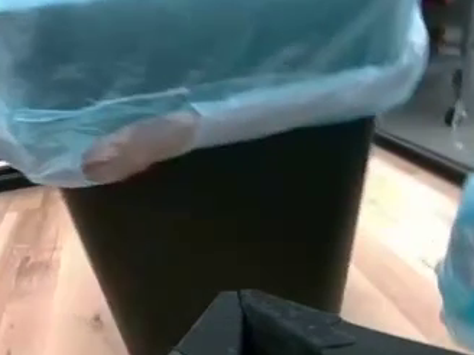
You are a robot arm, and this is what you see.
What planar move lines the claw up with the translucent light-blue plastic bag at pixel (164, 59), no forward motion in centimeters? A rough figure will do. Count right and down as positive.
(-2, -5)
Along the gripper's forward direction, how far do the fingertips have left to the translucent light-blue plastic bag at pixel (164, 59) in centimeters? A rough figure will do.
11
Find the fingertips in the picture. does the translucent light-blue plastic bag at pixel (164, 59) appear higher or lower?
higher
